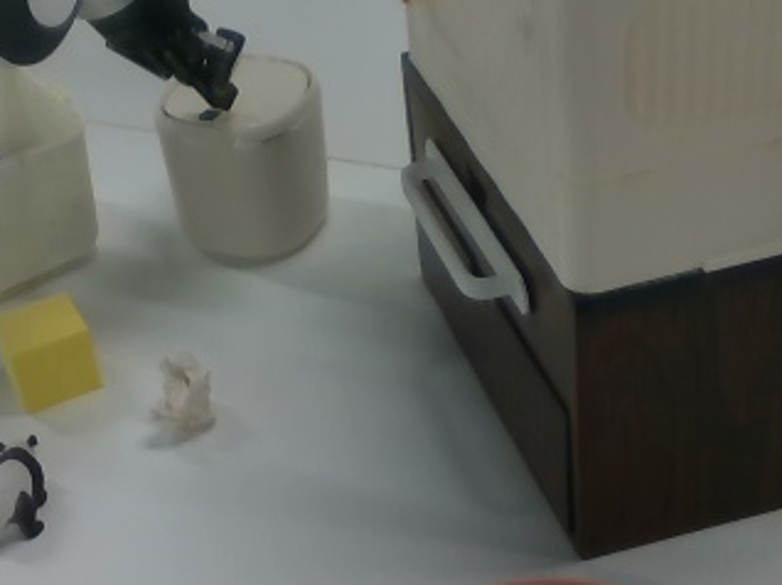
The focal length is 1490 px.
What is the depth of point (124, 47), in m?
1.104
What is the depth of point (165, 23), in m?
1.091
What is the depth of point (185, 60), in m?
1.143
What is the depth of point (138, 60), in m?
1.188
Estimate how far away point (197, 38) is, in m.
1.118
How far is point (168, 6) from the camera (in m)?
1.087
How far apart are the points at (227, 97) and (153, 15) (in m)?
0.137
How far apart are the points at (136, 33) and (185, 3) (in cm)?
4.6
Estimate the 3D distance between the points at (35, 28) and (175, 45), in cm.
20.5
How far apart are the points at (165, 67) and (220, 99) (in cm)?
5.9
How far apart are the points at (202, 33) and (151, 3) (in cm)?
6.0
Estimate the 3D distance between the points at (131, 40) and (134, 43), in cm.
0.3
